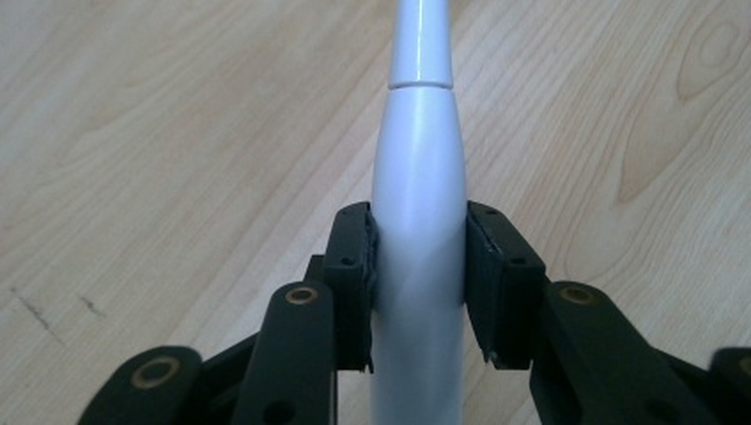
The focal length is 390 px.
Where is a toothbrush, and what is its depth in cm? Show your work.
Position in the image: (418, 172)
Opposite edges: (372, 212), (464, 212)
Apparent span = 464 - 372 = 92 px
True span ~ 2.3 cm
Distance = focal length * true span / apparent span = 390 * 2.3 / 92 = 9.7 cm
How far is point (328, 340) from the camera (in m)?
0.061
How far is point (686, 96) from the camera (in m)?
0.174
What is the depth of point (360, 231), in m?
0.090
